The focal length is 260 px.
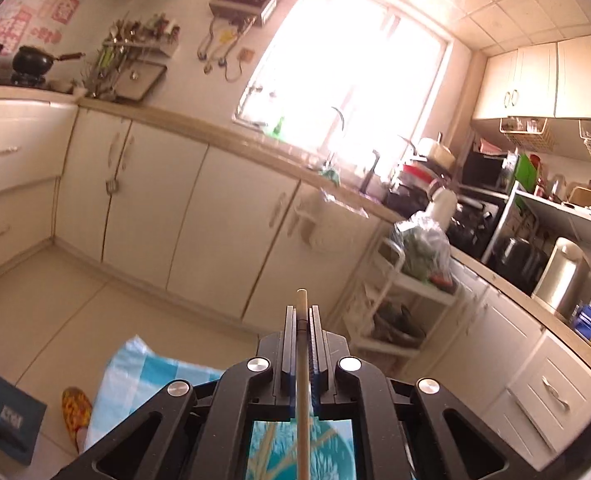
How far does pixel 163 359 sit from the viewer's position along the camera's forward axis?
345mm

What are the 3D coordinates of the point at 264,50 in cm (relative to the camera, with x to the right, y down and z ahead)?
(-18.4, -111.5, 119.7)

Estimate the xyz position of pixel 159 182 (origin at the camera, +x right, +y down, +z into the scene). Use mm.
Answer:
(-525, -226, 878)

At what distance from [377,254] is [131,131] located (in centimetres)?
109.1

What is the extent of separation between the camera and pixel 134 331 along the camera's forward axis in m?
0.813

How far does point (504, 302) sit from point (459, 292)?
233 millimetres

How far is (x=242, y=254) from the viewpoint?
0.990 m

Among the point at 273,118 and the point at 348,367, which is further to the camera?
the point at 273,118

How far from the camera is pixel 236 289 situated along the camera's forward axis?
3.402 feet

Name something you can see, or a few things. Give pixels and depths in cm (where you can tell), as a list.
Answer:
- slipper (76, 407)
- thin wooden chopstick (303, 415)
- blue box (3, 415)
- teal cut-out basket (333, 466): 16.5 cm

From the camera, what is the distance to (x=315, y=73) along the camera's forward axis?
132.6 cm

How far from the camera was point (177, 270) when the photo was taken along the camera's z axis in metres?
0.997

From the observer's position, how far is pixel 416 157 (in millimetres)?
1299

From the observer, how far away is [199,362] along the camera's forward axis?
33.39 inches

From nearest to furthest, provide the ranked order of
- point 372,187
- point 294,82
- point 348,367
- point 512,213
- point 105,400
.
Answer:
point 348,367, point 105,400, point 512,213, point 294,82, point 372,187

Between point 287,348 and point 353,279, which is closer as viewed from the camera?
point 287,348

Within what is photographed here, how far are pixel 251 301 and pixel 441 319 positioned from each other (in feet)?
2.660

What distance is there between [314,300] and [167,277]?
648 millimetres
